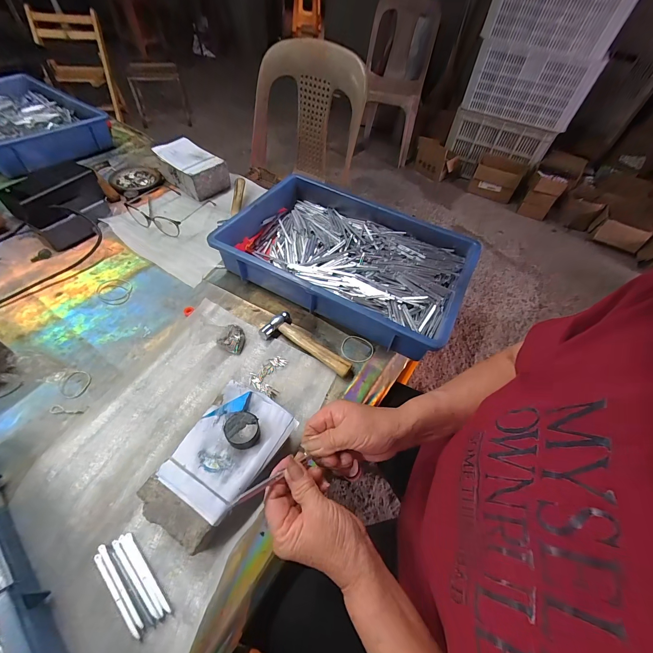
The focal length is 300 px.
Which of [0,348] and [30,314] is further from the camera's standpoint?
[30,314]

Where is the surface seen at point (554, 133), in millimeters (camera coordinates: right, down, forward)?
(1034, -877, 1355)

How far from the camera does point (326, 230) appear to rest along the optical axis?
62.0cm

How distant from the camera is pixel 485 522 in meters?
0.225

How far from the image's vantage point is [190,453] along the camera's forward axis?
1.117 feet

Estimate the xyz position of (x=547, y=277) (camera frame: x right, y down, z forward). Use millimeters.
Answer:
(969, -217, 1311)

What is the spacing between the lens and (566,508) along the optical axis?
182 mm

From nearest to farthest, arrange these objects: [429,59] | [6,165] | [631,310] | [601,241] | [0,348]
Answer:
[631,310] < [0,348] < [6,165] < [601,241] < [429,59]

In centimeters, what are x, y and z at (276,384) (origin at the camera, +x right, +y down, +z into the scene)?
(-7.5, 8.7, 44.8)

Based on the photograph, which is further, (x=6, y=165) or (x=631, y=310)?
(x=6, y=165)

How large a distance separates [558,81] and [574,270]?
0.777 metres

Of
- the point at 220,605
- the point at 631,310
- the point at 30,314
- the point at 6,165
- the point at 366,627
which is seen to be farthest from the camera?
the point at 6,165

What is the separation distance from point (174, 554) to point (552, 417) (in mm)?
384

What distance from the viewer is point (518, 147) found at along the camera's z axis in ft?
4.791

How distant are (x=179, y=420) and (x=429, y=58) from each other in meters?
2.201

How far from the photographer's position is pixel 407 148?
67.77 inches

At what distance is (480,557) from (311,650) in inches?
11.30

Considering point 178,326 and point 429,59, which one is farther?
point 429,59

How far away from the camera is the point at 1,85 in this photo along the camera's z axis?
2.596 ft

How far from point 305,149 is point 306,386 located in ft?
2.830

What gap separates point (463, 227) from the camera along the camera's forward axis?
1.485 metres

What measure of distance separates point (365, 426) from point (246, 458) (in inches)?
5.89

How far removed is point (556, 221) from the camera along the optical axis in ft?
4.777
